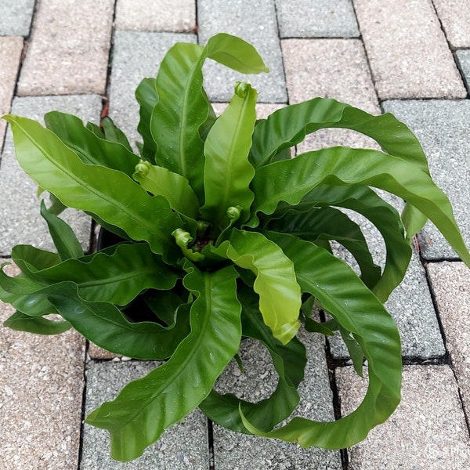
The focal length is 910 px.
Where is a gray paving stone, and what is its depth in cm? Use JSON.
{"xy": [157, 455], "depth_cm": 75.9}
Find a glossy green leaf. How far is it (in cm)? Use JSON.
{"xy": [363, 330], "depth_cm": 63.0}
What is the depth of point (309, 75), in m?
1.016
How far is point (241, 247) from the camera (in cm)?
66.0
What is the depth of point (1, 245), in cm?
86.1
